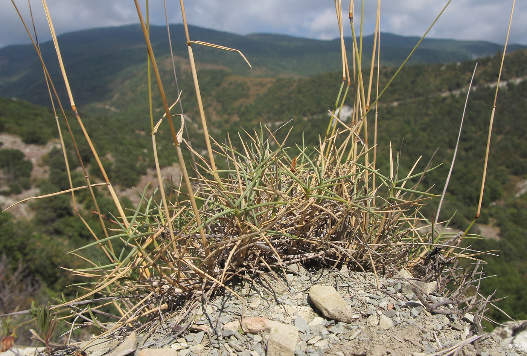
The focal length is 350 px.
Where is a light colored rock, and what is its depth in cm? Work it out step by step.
Pixel: (331, 304)
Endpoints: (311, 287), (352, 320)
Size in pixels = √((352 − 311)² + (320 − 287)²) = 53 px
Actual size ≈ 4.0 cm
Distance = focal length × actual size / size in pixels = 350 × 4.0 / 53 = 26.4 cm
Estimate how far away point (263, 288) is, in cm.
28.5
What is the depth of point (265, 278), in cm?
28.8
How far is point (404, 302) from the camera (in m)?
0.271
